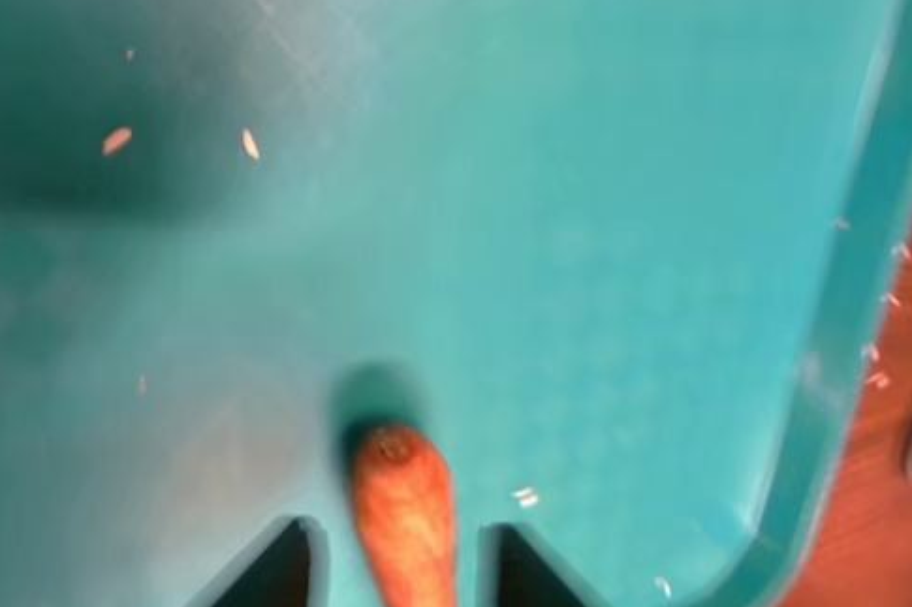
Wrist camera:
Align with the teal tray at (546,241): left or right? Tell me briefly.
Right, I think.

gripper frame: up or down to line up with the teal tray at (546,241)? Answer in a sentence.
It's up.

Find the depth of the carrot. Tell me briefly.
Estimated at 15.2 cm.

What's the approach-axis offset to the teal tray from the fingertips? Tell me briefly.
About 9.2 cm.

